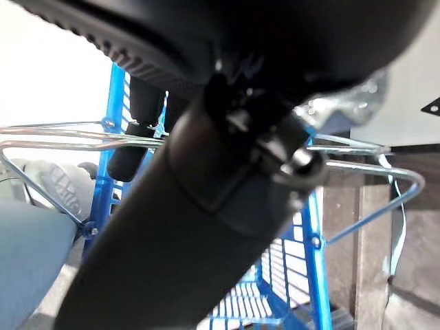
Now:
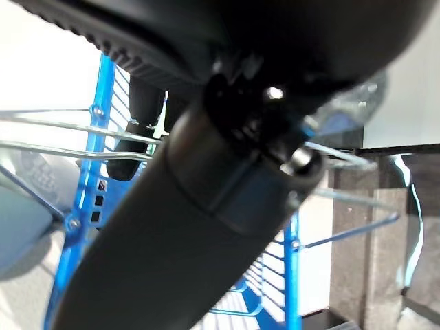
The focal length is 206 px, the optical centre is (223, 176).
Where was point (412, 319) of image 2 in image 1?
[398, 304]
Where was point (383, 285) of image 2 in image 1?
[371, 274]
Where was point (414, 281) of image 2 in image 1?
[398, 270]
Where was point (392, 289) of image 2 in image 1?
[379, 278]
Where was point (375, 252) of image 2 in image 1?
[363, 244]
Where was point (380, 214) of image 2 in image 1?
[366, 209]
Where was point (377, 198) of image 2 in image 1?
[363, 194]
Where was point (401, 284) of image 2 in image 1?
[387, 272]
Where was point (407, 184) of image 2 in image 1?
[390, 181]
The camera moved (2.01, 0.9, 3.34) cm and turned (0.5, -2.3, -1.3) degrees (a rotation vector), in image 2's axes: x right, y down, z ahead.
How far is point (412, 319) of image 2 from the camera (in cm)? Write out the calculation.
In image 1: (398, 304)
Lens distortion: small
Corrected for the turn = (398, 304) rotated by (-0.5, 2.3, 1.3) degrees = (411, 315)
Parallax in y = 315 - 319 = -4 px, too small to triangulate
Depth by eye ≈ 62.8 cm
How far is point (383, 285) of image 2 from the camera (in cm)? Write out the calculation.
In image 1: (371, 274)
Lens distortion: small
Corrected for the turn = (371, 274) rotated by (-0.5, 2.3, 1.3) degrees = (382, 283)
Parallax in y = 283 - 285 = -2 px, too small to triangulate
Depth by eye ≈ 60.4 cm
